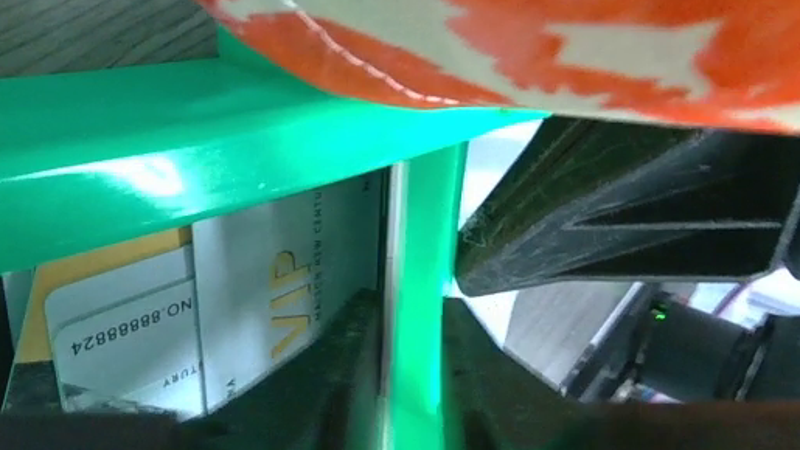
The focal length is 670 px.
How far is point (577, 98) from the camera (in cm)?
5.9
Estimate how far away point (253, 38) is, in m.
0.07
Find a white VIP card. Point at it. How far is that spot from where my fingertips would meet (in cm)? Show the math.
Where the fingertips would meet: at (406, 300), depth ≈ 14.9 cm
White VIP card: at (128, 348), depth ≈ 13.0 cm
Forward = object depth - fingertip depth = 13.0 - 14.9 = -1.9 cm
Right of the fingertips ≈ -5.4 cm
Down from the fingertips ≈ 0.7 cm
Total distance = √(forward² + right² + down²) = √((-1.9)² + (-5.4)² + 0.7²) = 5.8 cm
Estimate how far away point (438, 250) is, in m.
0.17
